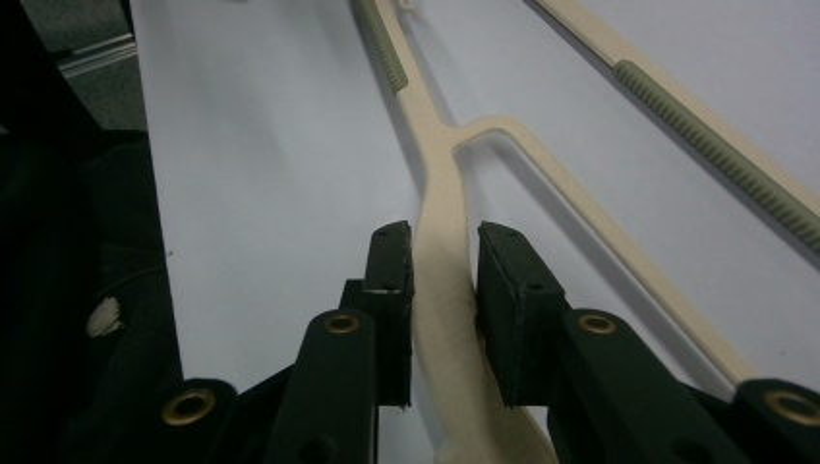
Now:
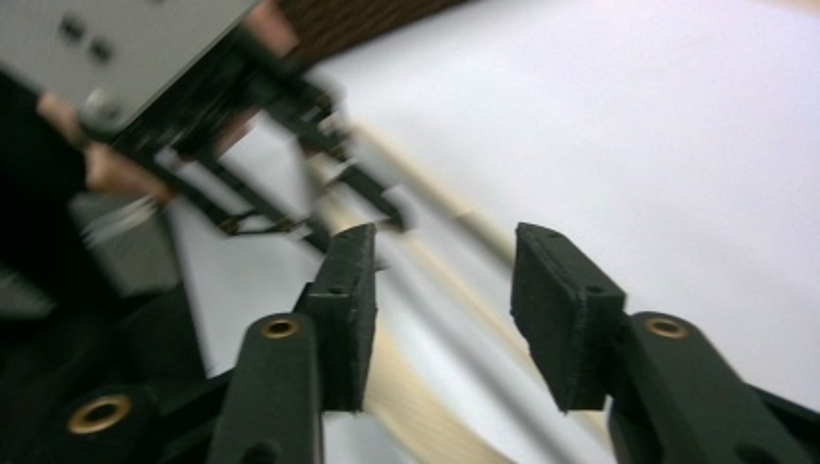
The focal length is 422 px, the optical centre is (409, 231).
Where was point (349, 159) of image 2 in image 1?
out of view
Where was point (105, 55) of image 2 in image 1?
out of view
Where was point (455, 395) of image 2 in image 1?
hidden
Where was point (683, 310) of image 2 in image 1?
out of view
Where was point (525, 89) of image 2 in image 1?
out of view
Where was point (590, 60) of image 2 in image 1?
out of view
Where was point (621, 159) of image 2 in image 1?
out of view
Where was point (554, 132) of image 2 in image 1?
out of view
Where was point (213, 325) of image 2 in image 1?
[181, 191]
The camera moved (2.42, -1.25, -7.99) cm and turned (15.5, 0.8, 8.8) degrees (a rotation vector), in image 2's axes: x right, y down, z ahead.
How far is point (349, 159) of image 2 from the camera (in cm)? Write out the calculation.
Match in image 1: out of view, so can't triangulate
Depth ~ 19.0 cm
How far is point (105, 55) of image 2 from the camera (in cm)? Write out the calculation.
Match in image 1: out of view, so can't triangulate
Depth ~ 12.9 cm
